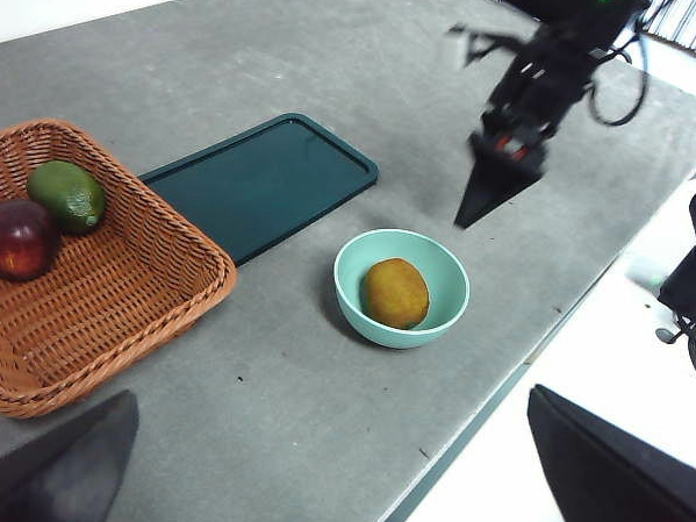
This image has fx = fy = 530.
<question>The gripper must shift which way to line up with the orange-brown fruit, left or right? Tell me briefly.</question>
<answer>Right, I think.</answer>
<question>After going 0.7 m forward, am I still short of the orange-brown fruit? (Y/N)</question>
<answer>N</answer>
